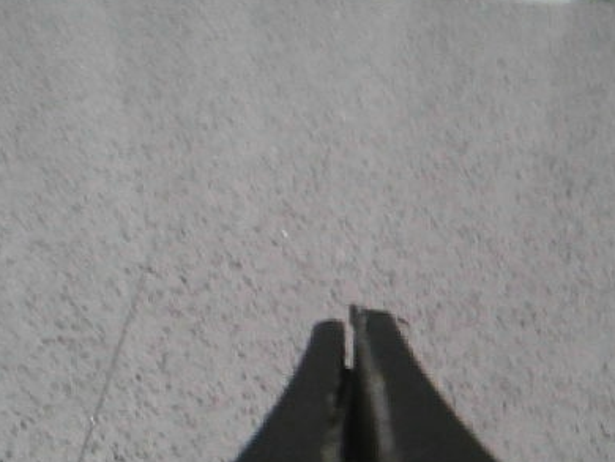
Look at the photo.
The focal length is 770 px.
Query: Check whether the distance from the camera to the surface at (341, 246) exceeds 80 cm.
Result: nope
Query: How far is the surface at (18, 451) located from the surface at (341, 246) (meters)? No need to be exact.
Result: roughly 0.17 m
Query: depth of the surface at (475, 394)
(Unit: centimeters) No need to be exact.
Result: roughly 33 cm
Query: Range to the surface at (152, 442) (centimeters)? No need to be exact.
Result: roughly 31 cm
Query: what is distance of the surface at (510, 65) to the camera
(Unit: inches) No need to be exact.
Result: roughly 22 in
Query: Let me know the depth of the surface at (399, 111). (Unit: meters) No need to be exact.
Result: roughly 0.50 m
